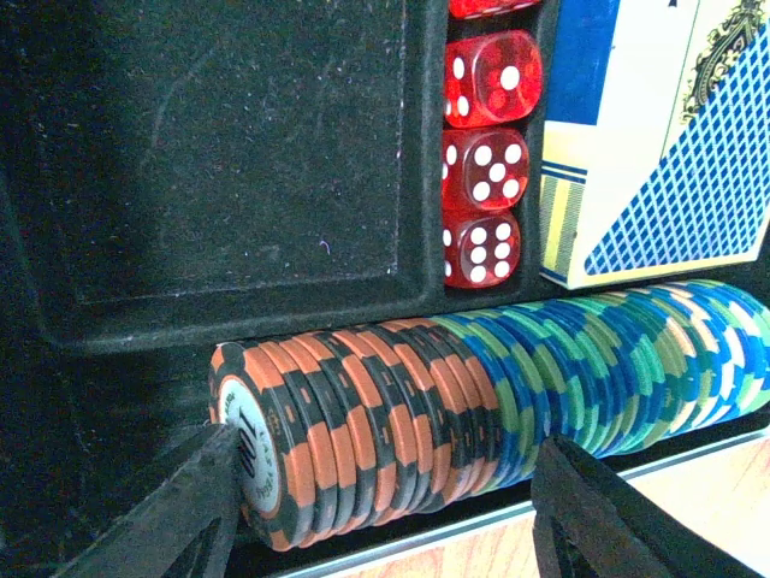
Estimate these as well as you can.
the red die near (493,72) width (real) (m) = 0.020
